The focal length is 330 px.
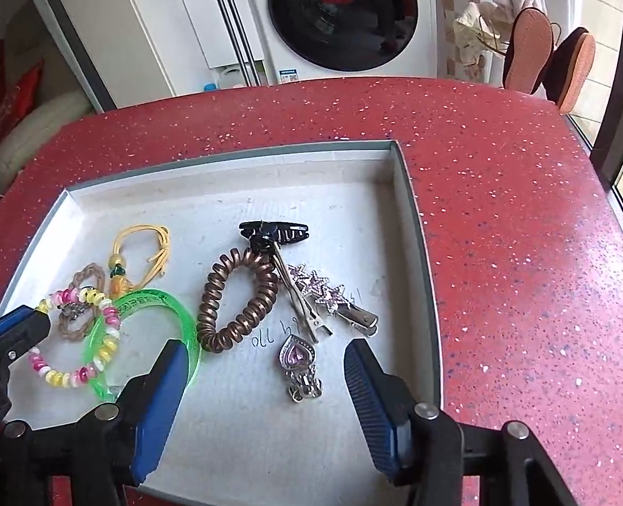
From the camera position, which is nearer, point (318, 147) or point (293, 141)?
point (318, 147)

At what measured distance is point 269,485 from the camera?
4.95 inches

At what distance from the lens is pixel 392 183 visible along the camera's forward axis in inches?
8.97

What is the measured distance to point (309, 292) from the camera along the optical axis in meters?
0.177

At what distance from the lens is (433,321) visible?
0.434 ft

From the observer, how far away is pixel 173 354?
0.101m

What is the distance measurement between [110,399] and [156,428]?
101mm

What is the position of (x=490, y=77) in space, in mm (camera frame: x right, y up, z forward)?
(667, 625, 949)

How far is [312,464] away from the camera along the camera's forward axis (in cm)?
13.1

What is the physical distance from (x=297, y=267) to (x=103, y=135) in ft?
1.251

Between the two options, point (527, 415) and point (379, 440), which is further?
point (527, 415)

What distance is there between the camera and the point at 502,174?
0.749 feet

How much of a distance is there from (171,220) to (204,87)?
1159mm

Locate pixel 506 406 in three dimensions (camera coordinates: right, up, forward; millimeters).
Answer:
(102, -75, 134)

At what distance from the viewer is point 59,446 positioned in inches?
2.15

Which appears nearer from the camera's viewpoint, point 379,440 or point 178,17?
point 379,440

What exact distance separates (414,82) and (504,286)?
0.257 m

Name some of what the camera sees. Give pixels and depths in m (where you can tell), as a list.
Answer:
- shallow grey-rimmed tray (421,273): 0.156 m
- purple heart charm (299,359): 0.159 m
- brown coil hair tie (242,306)
- red speckled tabletop (516,246): 0.189 m
